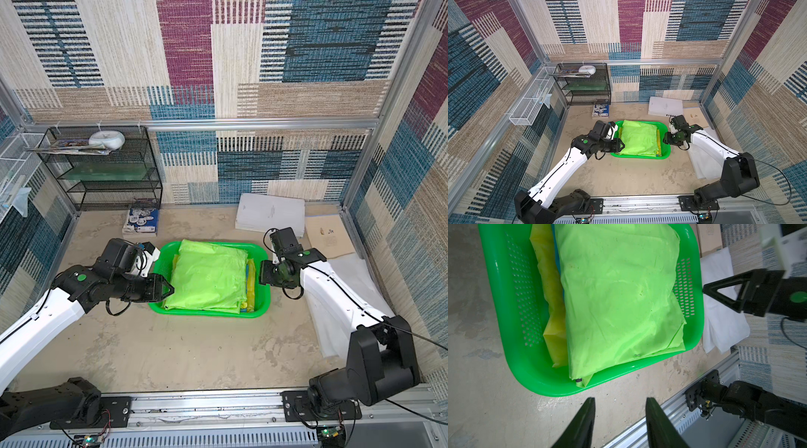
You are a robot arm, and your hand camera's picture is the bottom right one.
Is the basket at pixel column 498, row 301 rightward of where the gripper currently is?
No

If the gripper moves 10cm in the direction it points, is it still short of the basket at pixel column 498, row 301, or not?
No

